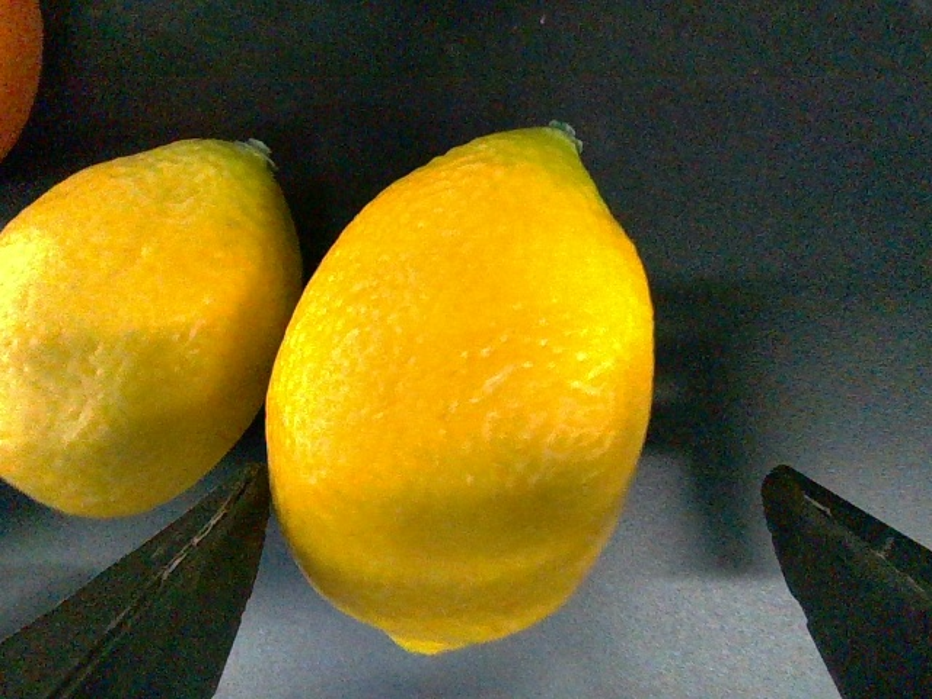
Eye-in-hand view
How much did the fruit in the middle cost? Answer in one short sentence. I can't tell its price from a photo.
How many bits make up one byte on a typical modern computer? Eight bits
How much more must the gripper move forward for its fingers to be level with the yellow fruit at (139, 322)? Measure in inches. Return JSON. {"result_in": 0.3}
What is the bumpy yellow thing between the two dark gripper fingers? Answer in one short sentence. It's a lemon.
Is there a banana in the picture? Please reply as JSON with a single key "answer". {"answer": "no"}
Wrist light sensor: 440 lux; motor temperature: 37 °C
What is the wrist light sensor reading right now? 440 lux
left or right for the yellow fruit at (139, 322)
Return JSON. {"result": "left"}
